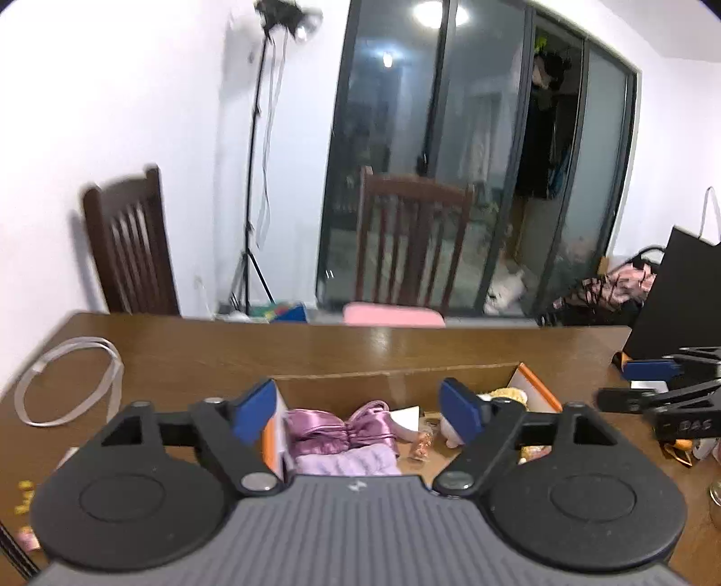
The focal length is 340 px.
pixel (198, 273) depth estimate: 1.463 metres
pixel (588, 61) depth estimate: 1.541 metres
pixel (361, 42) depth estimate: 1.476 metres
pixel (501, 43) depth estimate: 1.522 metres
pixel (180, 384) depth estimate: 0.399 metres
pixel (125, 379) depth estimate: 0.381 metres
